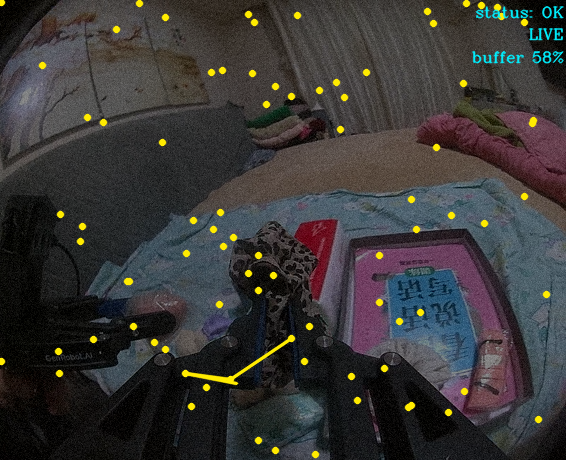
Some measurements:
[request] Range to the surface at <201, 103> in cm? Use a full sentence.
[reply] The camera sees the surface at <201, 103> at a depth of 156 cm.
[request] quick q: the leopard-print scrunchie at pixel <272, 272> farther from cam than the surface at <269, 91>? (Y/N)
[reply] N.
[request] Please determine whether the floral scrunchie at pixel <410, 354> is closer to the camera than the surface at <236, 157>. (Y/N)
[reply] Y.
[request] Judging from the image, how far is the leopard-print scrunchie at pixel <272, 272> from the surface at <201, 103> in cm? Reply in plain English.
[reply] Straight-line distance, the leopard-print scrunchie at pixel <272, 272> to the surface at <201, 103>: 203 cm.
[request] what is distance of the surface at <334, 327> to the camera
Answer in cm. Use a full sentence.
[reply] The surface at <334, 327> has a depth from the camera of 23 cm.
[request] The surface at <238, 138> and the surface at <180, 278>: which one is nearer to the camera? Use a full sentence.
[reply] Of the surface at <238, 138> and the surface at <180, 278>, the one in front from the camera's view is the surface at <180, 278>.
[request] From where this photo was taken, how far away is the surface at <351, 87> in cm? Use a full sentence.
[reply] The surface at <351, 87> lies at roughly 209 cm from the camera.
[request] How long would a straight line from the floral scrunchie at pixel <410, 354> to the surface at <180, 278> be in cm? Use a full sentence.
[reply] A string stretched from the floral scrunchie at pixel <410, 354> to the surface at <180, 278> would measure 49 cm.
